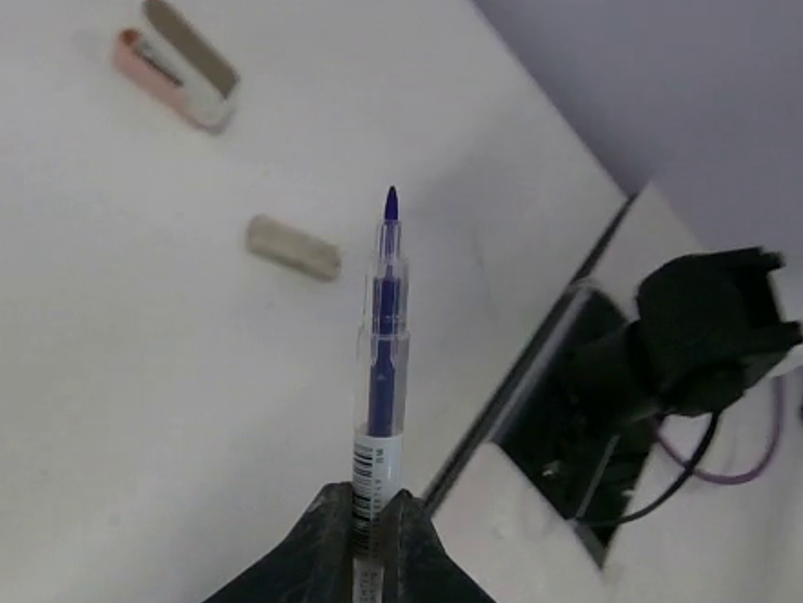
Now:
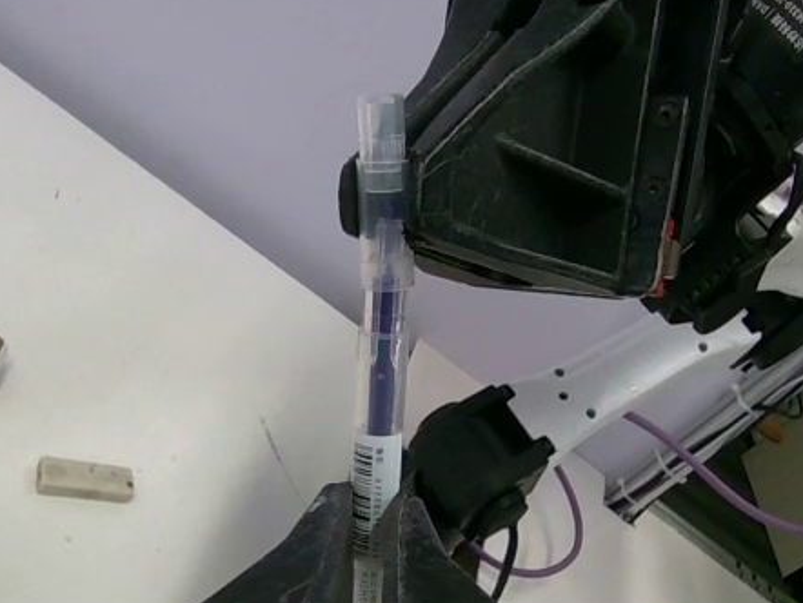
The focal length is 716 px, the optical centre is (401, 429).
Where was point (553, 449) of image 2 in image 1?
[802, 339]
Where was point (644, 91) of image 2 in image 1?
out of view
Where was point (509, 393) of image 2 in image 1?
[776, 263]
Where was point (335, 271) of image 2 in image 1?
[581, 81]
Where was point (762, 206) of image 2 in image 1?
out of view
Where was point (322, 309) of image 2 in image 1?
[557, 123]
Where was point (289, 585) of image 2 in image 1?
on the gripper
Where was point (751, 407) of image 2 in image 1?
out of view
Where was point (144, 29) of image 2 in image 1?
out of view
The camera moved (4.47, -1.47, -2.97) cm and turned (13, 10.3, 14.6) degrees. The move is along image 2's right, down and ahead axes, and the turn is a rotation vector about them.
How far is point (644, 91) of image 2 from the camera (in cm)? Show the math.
In image 1: out of view, so can't triangulate
Depth ≈ 17.2 cm
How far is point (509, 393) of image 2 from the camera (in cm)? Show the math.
In image 1: (776, 263)
Lens distortion: small
Without the rotation = (776, 263) rotated by (-13, -10.3, -14.6) degrees = (587, 368)
Shift in x = 587 − 509 = 78 px
Pixels from centre = 587 − 401 = 186 px
Depth = (focal length × move right − pixels from centre × move ahead) ÷ shift = (716 × 4.47 − 186 × (-2.97)) ÷ 78 = (3200.52 − (-552.42)) ÷ 78 = 3752.94 ÷ 78 = 48.1 cm
